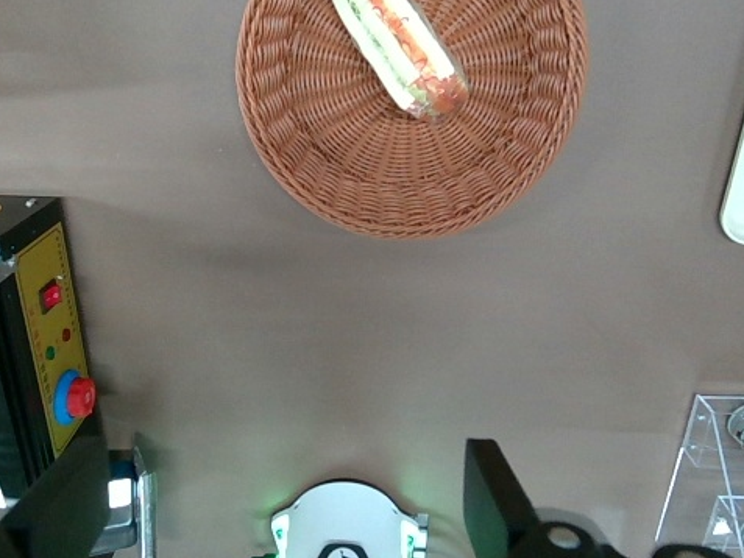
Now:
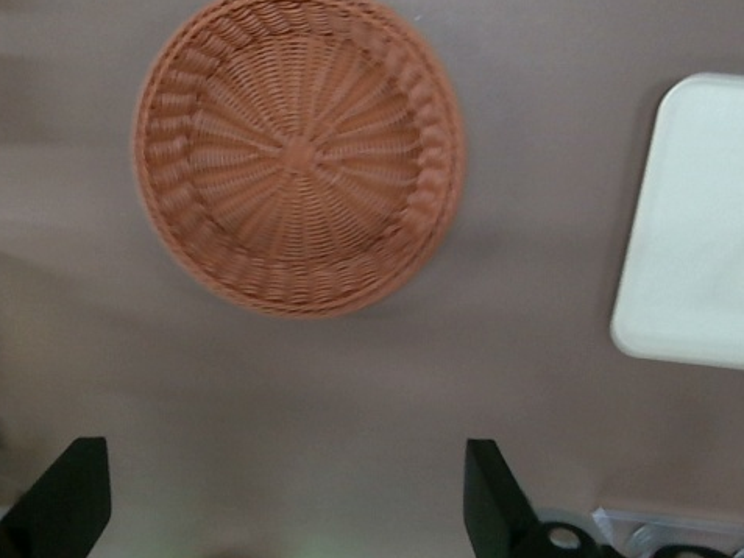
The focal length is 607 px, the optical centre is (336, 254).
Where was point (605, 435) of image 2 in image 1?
[709, 324]
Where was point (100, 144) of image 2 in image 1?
[190, 78]
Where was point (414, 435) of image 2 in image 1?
[522, 342]
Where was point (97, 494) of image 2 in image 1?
on the gripper
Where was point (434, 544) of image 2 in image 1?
[541, 441]
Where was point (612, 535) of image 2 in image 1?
[711, 415]
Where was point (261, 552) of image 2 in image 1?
[374, 465]
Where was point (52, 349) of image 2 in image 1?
[155, 294]
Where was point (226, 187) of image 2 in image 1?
[328, 113]
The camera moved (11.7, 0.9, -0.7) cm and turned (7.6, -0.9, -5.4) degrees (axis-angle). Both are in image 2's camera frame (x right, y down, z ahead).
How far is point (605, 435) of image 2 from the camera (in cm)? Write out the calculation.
Same point in image 1: (709, 324)
Lens distortion: small
Without the rotation = (709, 324) rotated by (-7.6, 0.9, 5.4) degrees = (721, 445)
Parallax in x = 721 - 605 = 116 px
Pixels from centre = 721 - 336 = 385 px
Depth = (focal length * move right - pixels from centre * move ahead) / parallax = (607 * 11.7 - 385 * (-0.7)) / 116 = (7101.9 - (-269.5)) / 116 = 7371.4 / 116 = 63.5 cm
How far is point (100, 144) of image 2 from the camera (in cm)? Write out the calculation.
Same point in image 1: (190, 78)
Lens distortion: small
Without the rotation = (190, 78) rotated by (-7.6, 0.9, 5.4) degrees = (217, 151)
Parallax in x = 217 - 100 = 117 px
Pixels from centre = 217 - 336 = -119 px
Depth = (focal length * move right - pixels from centre * move ahead) / parallax = (607 * 11.7 - (-119) * (-0.7)) / 117 = (7101.9 - 83.3) / 117 = 7018.6 / 117 = 60.0 cm
